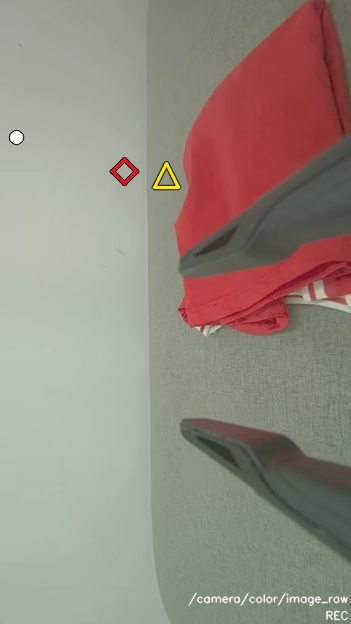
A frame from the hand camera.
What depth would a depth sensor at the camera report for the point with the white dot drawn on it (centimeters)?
66.4 centimeters
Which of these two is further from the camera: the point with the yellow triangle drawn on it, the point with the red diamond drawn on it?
the point with the red diamond drawn on it
